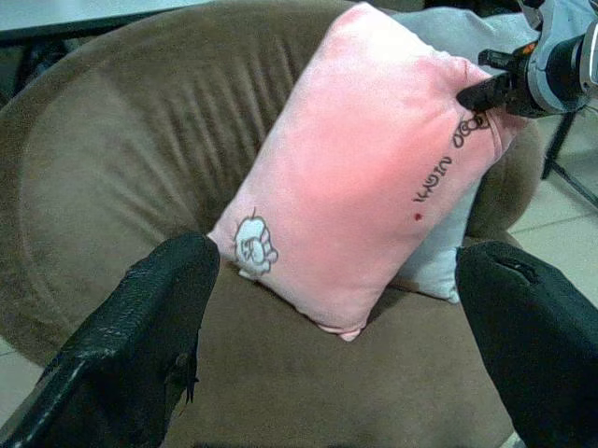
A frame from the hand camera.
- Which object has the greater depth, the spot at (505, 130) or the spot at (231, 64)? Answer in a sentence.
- Seen from the camera, of the spot at (505, 130) and the spot at (231, 64) the further one is the spot at (231, 64).
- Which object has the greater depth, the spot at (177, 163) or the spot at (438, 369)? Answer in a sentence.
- Seen from the camera, of the spot at (177, 163) and the spot at (438, 369) the further one is the spot at (177, 163).
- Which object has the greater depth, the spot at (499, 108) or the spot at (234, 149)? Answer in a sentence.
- Seen from the camera, of the spot at (499, 108) and the spot at (234, 149) the further one is the spot at (234, 149).
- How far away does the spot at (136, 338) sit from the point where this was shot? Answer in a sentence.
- From the lens, the spot at (136, 338) is about 0.063 m away.
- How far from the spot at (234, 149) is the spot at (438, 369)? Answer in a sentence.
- The segment joining the spot at (438, 369) and the spot at (234, 149) has a length of 0.482 m.
